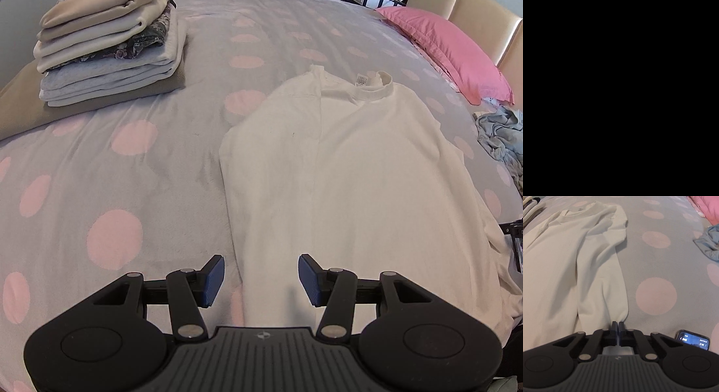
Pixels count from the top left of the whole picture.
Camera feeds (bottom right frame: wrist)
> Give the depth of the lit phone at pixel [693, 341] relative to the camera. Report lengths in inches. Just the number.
5.5
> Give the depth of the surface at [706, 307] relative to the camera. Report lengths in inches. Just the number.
6.8
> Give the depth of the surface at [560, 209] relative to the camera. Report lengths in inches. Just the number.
14.5
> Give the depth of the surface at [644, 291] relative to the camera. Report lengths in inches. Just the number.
7.3
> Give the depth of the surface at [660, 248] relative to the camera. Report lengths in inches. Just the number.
9.0
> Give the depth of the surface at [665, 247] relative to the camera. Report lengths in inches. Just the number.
9.1
